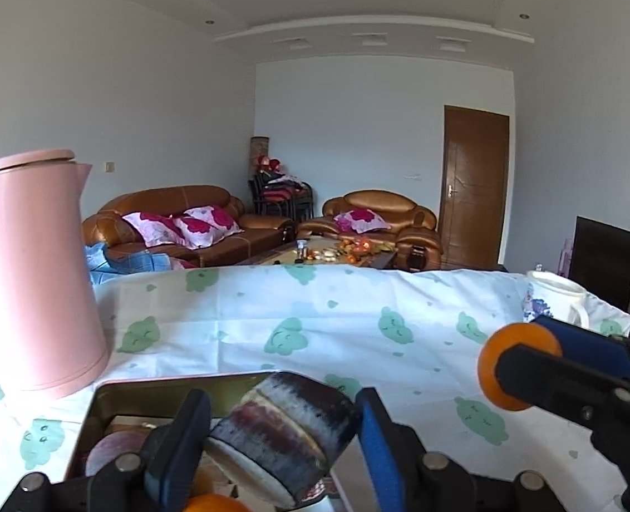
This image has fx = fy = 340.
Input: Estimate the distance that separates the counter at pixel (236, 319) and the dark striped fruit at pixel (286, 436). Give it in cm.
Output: 32.8 centimeters.
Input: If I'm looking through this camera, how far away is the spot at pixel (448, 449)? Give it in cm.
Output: 22.1 centimeters.
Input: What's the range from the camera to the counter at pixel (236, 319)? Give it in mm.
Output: 398 millimeters.
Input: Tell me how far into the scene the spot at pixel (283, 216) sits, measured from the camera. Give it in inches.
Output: 164.9 inches.
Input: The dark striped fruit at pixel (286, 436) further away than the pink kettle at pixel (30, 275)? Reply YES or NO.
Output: NO.
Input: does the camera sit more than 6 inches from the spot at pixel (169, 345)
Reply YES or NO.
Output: YES.
